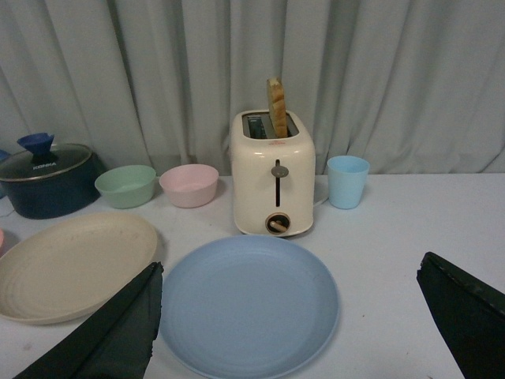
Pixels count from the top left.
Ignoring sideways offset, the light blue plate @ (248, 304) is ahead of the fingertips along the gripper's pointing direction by 20 cm.
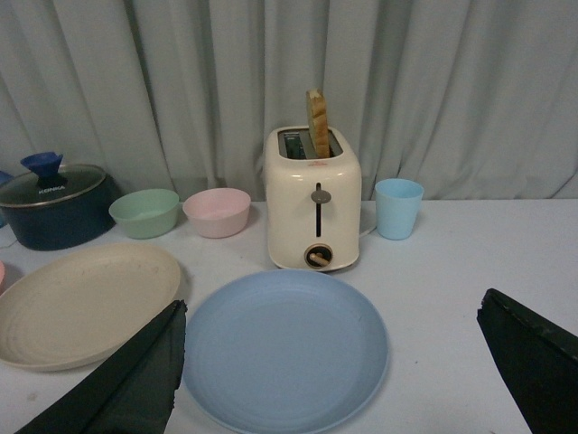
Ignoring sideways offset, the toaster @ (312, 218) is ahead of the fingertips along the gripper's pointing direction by 34 cm.
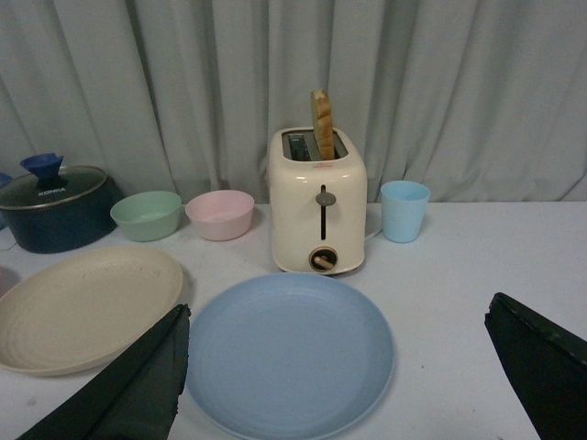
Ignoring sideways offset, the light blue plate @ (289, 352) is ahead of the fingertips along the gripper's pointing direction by 20 cm.
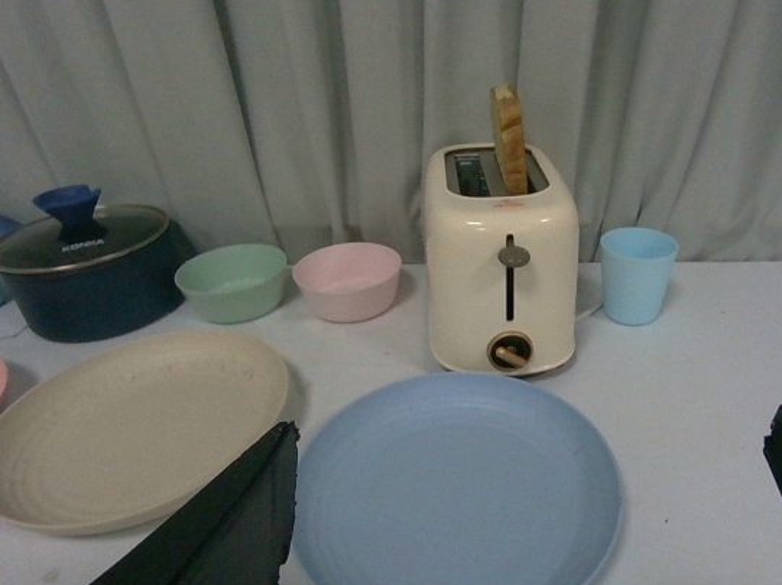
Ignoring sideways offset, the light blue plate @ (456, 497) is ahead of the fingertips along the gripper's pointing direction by 20 cm.
